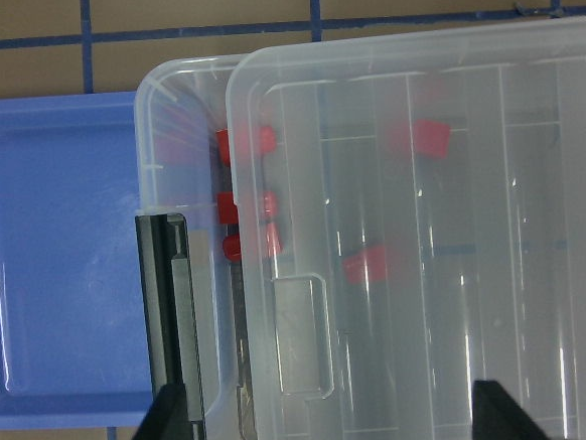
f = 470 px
how far away is the surface at (288, 24) from the camera in this shot
Answer:
48.0cm.
At what distance from the camera does the surface at (197, 185) appear?
Answer:
40.5cm.
I need the actual distance from the surface at (87, 204) to the surface at (46, 30), not the on-screen one.
Answer:
18.6cm.
Give the depth of the surface at (37, 161) relative to the camera.
Answer:
48.6cm.
